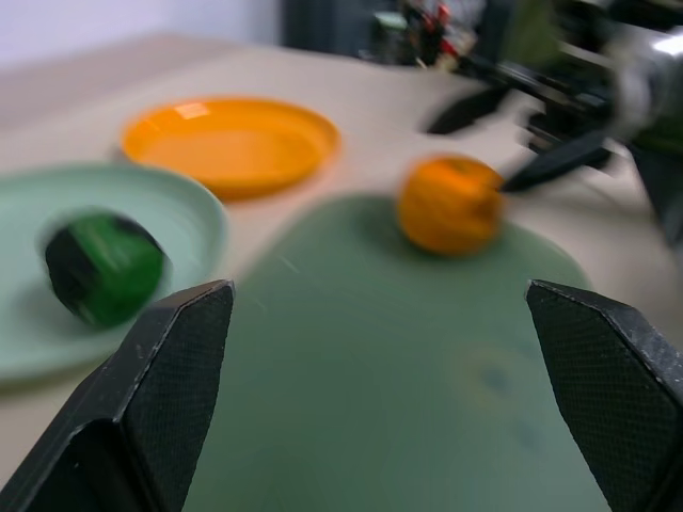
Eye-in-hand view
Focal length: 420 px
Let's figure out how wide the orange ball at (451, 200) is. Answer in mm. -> Around 65 millimetres across.
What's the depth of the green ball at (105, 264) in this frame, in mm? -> Maybe 196 millimetres.
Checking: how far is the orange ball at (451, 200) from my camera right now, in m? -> Roughly 0.255 metres from the viewpoint.
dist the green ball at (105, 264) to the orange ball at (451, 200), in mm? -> Approximately 191 millimetres.
